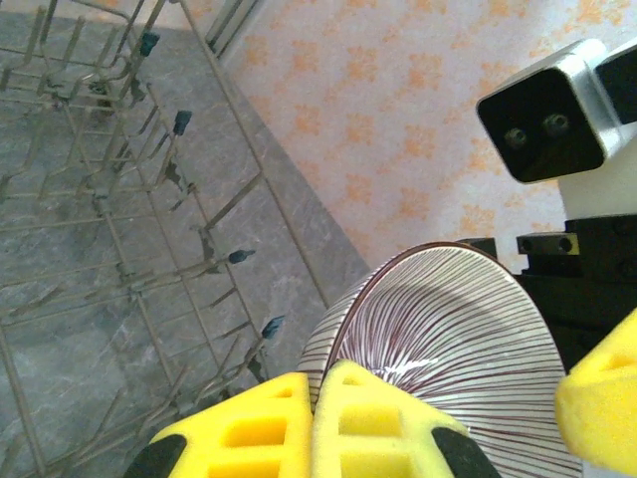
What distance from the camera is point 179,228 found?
0.411 meters

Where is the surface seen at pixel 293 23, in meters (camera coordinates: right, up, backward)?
(-0.032, 0.332, -0.597)

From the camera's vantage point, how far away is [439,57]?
517 mm

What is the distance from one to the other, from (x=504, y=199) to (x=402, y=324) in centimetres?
47.4

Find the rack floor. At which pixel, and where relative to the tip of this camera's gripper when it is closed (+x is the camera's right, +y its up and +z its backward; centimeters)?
(119,199), offset (-19.0, 7.4, -28.6)

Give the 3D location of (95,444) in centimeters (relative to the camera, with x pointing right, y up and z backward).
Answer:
(-15.4, -14.4, -27.2)

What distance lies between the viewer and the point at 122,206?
0.379m

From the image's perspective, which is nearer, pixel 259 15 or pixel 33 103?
pixel 33 103

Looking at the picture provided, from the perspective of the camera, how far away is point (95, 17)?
0.476 m

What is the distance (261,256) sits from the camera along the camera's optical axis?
0.471 m

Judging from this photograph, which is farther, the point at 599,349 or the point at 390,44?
the point at 390,44

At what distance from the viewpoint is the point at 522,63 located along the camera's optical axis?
18.68 inches

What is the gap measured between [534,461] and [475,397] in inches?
0.99

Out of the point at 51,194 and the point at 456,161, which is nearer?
the point at 51,194

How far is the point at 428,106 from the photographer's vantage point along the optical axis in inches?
21.46

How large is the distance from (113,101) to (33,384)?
264 millimetres

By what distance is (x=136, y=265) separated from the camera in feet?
1.182

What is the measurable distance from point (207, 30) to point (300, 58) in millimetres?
163
